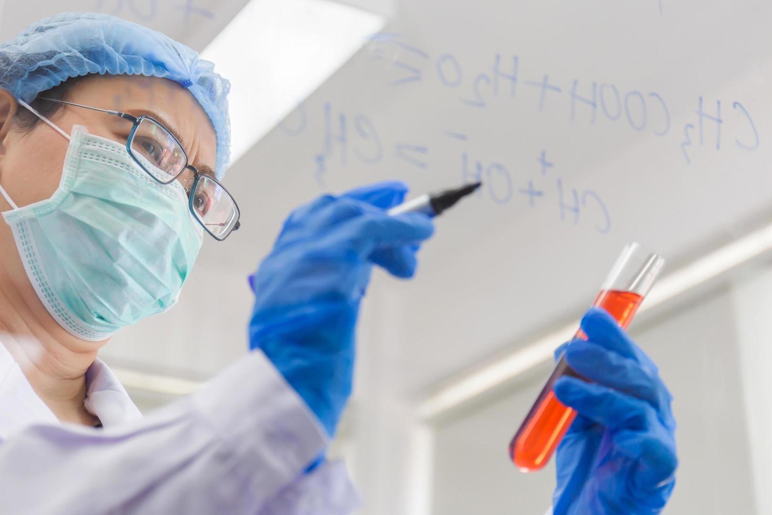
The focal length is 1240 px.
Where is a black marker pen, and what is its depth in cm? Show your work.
Location: (435, 201)
Endpoints: (389, 214), (482, 183)
Span in pixels = √((482 - 389)² + (214 - 183)²) = 98 px
Physical span ≈ 6.0 cm
Distance = focal length · physical span / span in pixels = 1240 · 6.0 / 98 = 75.9 cm
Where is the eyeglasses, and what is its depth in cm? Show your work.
Location: (179, 169)
Endpoints: (40, 96), (238, 228)
Span in pixels = √((238 - 40)² + (228 - 96)²) = 238 px
Physical span ≈ 17.3 cm
Distance = focal length · physical span / span in pixels = 1240 · 17.3 / 238 = 90.1 cm
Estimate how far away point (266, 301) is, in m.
0.719
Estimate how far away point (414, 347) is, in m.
1.048
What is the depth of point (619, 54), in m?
1.095
